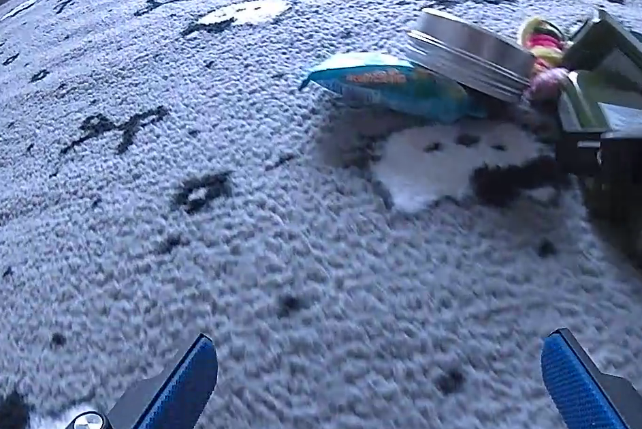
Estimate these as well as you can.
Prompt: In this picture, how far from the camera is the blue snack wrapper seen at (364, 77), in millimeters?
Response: 197 millimeters

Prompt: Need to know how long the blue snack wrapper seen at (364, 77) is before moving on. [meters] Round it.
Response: 0.08 meters

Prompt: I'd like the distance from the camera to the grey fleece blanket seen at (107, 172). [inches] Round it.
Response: 8 inches

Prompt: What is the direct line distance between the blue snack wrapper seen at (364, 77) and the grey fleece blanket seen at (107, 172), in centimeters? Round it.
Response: 15 centimeters

